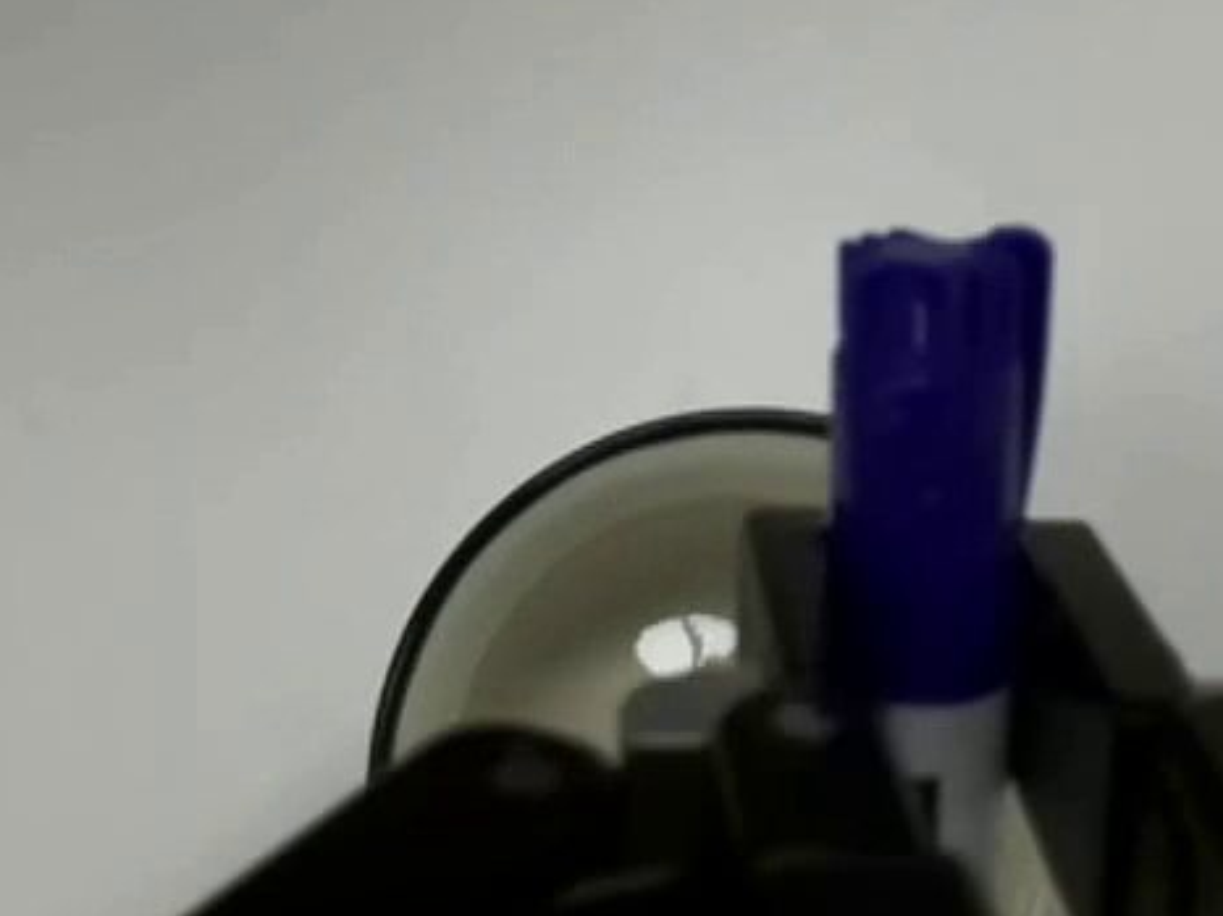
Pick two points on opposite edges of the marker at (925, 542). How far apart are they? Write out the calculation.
Actual size ≈ 1.5 cm
Edge pixels: (829, 536), (1017, 548)
Size in the image = √((1017 − 829)² + (548 − 536)²) = 188 px
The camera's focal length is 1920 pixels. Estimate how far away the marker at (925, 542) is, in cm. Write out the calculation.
Distance from the camera = focal length × actual size / size in the image = 1920 × 1.5 / 188 = 15.3 cm
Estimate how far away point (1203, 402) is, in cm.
33.2
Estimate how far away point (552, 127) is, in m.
0.341
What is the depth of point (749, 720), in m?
0.128
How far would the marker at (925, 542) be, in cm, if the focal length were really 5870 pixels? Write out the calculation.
Distance from the camera = focal length × actual size / size in the image = 5870 × 1.5 / 188 = 46.8 cm
